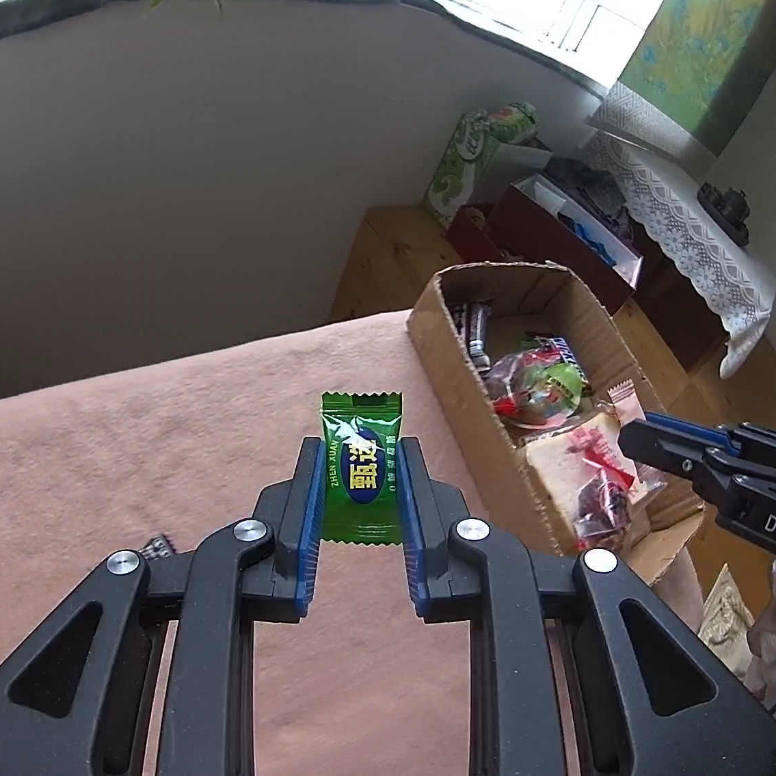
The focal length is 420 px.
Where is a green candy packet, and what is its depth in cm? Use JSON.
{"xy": [359, 422], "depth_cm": 12.2}
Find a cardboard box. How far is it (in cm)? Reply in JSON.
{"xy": [533, 299], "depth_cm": 36.8}
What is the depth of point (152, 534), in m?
0.195
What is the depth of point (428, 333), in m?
0.301
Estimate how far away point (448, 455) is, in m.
0.280
